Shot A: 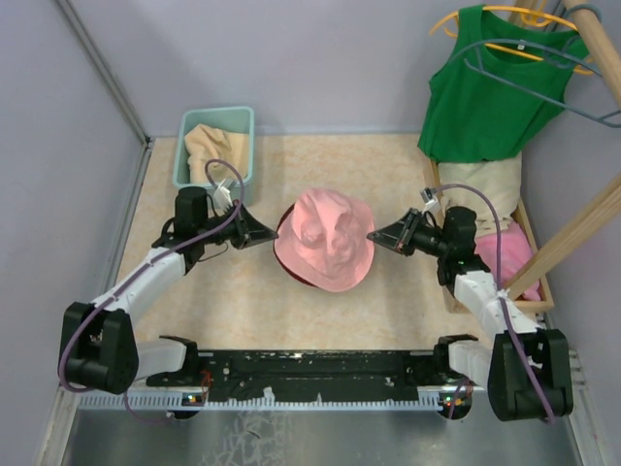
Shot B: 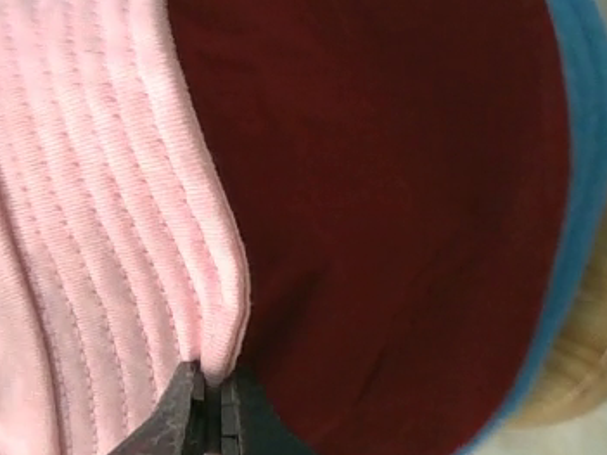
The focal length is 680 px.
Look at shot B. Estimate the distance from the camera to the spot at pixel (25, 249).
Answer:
15.8 cm.
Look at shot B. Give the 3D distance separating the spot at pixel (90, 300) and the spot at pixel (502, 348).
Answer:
11.0 cm.
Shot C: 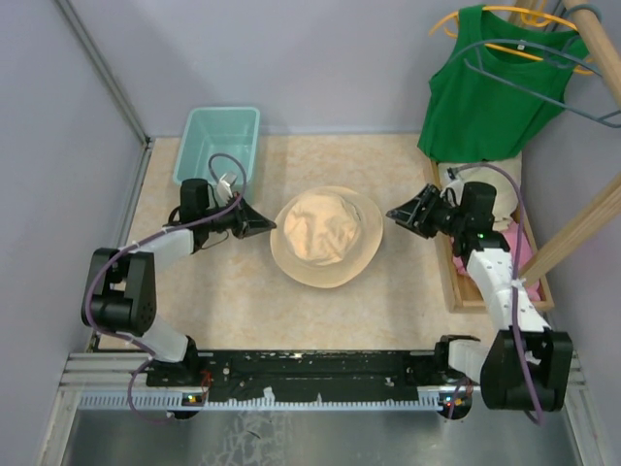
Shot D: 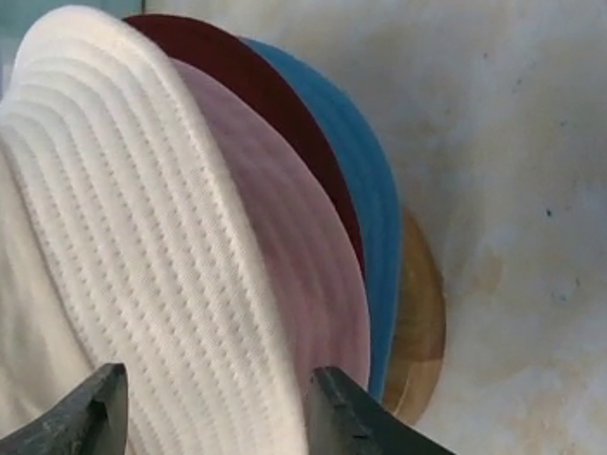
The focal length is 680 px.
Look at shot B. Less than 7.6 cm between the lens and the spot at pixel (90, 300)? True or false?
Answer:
False.
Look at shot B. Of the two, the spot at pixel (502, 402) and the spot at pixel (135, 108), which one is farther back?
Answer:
The spot at pixel (502, 402).
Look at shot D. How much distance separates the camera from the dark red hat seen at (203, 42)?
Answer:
25.5 cm.
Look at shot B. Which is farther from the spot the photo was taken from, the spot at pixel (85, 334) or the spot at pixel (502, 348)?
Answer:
The spot at pixel (502, 348).
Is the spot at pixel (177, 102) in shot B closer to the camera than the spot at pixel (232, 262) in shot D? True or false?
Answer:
True.
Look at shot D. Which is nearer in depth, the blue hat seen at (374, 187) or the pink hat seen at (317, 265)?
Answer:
The pink hat.
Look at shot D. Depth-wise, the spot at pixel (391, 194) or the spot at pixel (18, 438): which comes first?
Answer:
The spot at pixel (18, 438).
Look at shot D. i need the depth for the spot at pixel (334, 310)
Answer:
22.9 cm.
